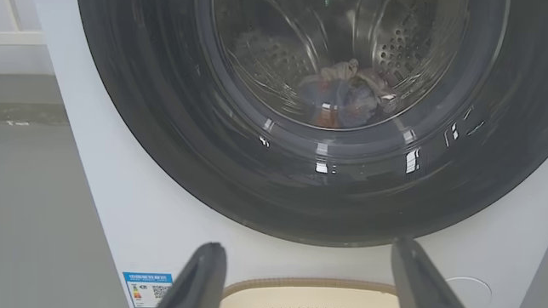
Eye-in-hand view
1. Measure how much further back the spot at pixel (305, 198) is relative to the spot at pixel (129, 28).
A: 0.8 inches
B: 2.7 inches
C: 1.5 inches
D: 0.4 inches
B
2. At what distance from the camera does the spot at pixel (145, 178) appear?
A: 19.2 inches
B: 7.5 inches
C: 12.0 inches
A
3. Checking: how far is the spot at pixel (465, 146) from the spot at pixel (351, 248)?
A: 12.4 inches
B: 3.0 inches
C: 7.7 inches
D: 4.8 inches
C
4. Kindly provide the distance between the spot at pixel (145, 178) and the spot at pixel (117, 193).
A: 2.8 inches
B: 1.7 inches
C: 7.5 inches
D: 4.5 inches
B
5. is the camera less than 16 inches away from the spot at pixel (507, 277)
A: No
B: Yes
A
